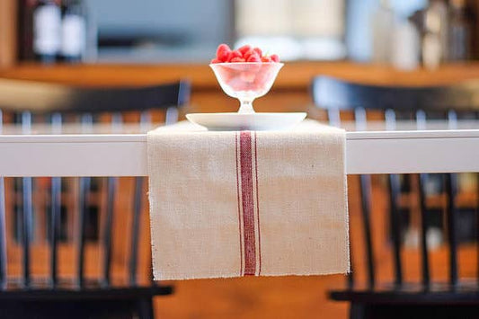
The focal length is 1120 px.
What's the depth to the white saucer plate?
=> 2.02 m
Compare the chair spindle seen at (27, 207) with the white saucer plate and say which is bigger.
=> the chair spindle
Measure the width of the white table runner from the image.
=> 0.33 m
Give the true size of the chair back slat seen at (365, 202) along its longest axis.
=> 0.43 m
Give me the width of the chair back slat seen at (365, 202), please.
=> 0.02 m
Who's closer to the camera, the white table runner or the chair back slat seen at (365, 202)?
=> the white table runner
